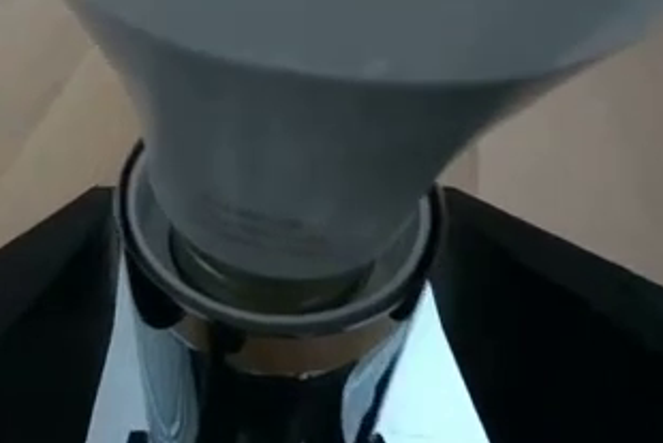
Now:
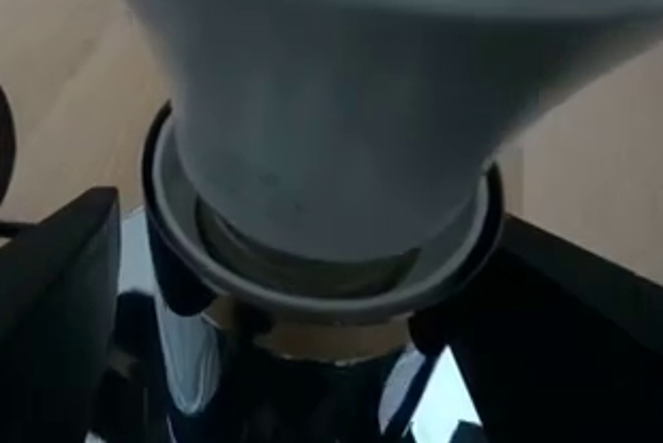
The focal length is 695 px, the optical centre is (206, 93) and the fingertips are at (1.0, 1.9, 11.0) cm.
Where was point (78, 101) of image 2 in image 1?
[45, 146]
